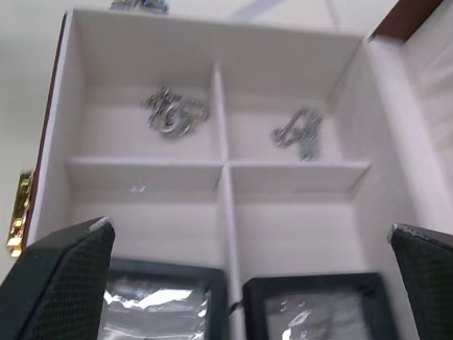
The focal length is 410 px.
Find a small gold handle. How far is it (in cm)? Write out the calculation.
Position in the image: (22, 199)
Endpoints: (12, 257), (27, 171)
Size in the image = √((27 − 12)² + (257 − 171)²) = 87 px
Real size ≈ 3.6 cm
Depth = focal length × real size ÷ size in the image = 410 × 3.6 ÷ 87 = 17.0 cm
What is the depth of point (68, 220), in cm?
19.5
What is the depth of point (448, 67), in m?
0.201
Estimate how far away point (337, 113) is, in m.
0.243
